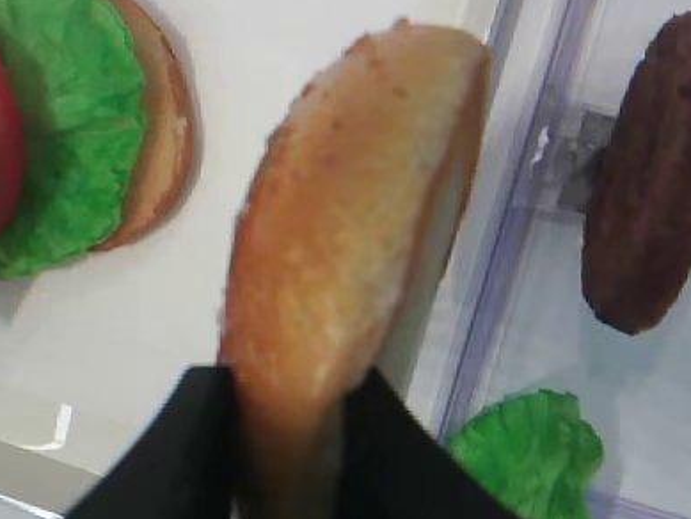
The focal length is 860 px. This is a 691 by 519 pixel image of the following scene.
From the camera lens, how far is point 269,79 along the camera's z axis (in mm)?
310

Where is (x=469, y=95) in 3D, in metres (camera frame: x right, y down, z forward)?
(0.017, -0.023, 0.124)

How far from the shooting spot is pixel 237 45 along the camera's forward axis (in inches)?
12.21

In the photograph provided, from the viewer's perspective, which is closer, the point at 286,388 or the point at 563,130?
the point at 286,388

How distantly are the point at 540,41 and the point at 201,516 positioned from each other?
0.25 meters

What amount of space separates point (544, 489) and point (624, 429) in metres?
0.06

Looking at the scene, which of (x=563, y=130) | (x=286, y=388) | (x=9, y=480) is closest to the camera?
(x=286, y=388)

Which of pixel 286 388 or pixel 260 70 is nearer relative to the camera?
pixel 286 388

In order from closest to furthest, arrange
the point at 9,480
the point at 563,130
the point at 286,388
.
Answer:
1. the point at 286,388
2. the point at 563,130
3. the point at 9,480

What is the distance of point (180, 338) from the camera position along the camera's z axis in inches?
12.81

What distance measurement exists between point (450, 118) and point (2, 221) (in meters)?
0.21

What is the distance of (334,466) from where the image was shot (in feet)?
0.37

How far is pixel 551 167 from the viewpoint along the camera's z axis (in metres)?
0.30

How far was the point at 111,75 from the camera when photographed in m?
0.29

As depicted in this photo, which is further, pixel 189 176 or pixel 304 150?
pixel 189 176

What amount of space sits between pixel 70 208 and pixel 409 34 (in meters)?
0.20

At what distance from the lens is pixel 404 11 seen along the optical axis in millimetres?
303

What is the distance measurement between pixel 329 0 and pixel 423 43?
0.19 metres

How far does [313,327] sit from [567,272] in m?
0.22

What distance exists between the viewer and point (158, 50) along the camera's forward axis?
0.972 ft

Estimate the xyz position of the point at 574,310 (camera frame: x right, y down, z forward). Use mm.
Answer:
(80, 18, 310)

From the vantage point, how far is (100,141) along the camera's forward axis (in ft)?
0.96

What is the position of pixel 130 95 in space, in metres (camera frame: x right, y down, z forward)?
(-0.073, -0.056, 0.289)
